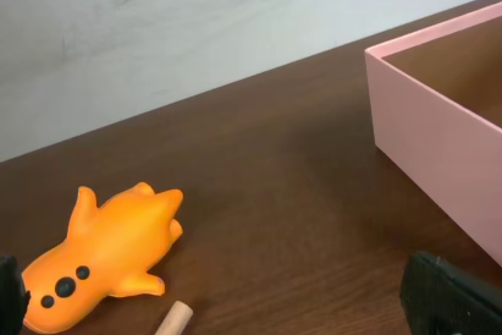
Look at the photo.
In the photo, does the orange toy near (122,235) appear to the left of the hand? Yes
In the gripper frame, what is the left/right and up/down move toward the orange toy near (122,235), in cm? Move the gripper 7.4 centimeters left and 13.5 centimeters down.
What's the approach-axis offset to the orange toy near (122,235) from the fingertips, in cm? Around 17.3 centimeters forward.
